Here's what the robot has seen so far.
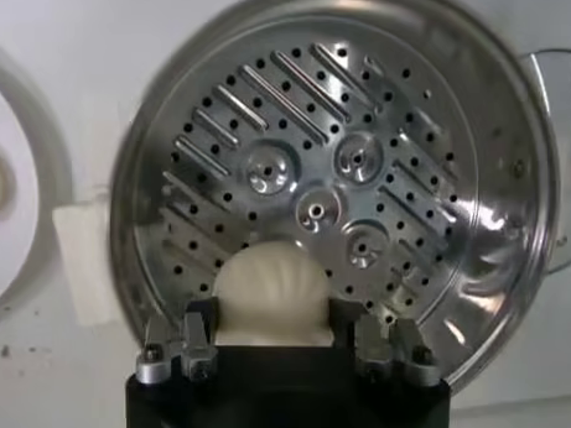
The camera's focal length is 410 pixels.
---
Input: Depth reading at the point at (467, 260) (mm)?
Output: Around 352 mm
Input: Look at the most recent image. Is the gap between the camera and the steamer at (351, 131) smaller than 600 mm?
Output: Yes
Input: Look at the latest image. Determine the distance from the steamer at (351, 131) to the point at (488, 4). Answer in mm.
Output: Around 302 mm
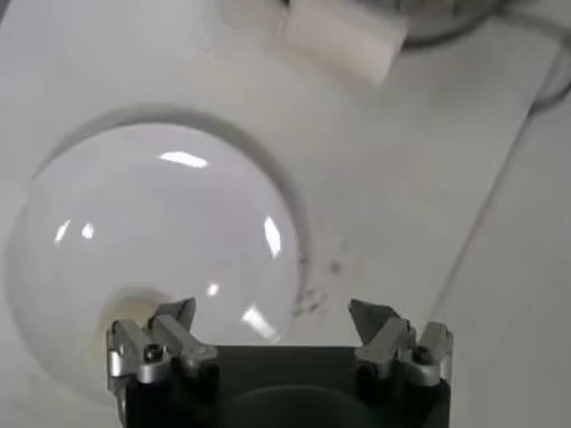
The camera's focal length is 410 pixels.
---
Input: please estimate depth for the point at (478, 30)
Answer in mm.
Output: Around 515 mm
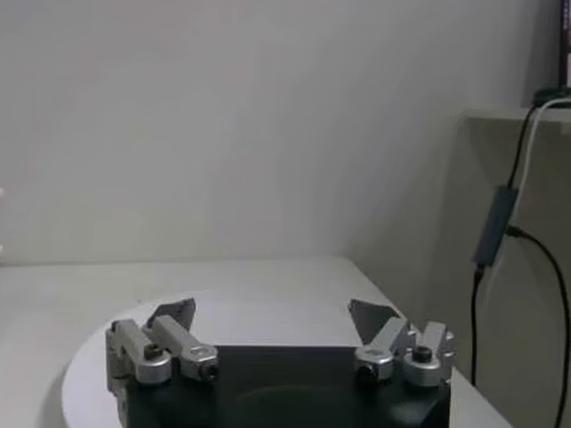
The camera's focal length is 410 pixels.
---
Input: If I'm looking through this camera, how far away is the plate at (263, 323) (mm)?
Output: Around 516 mm
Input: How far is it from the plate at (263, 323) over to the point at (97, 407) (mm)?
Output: Around 219 mm
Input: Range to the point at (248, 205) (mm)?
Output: Around 700 mm
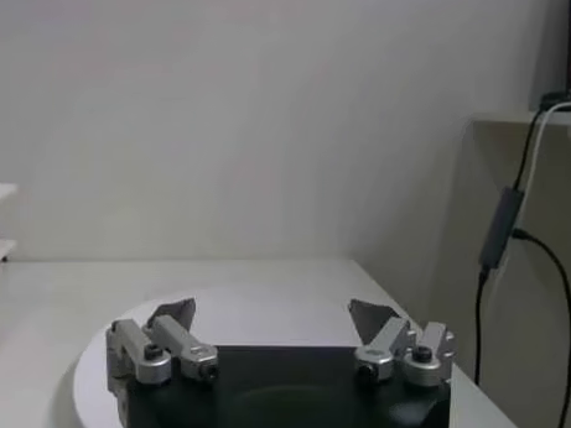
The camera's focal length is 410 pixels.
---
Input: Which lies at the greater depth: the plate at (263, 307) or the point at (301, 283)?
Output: The point at (301, 283)
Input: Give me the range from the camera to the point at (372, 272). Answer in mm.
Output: Around 786 mm
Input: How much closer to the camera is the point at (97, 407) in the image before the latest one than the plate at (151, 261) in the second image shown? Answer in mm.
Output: 95 mm
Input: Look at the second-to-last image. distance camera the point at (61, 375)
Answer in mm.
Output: Around 401 mm
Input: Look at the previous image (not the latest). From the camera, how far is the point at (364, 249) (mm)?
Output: Around 767 mm
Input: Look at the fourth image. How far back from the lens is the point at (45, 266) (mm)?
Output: Around 641 mm
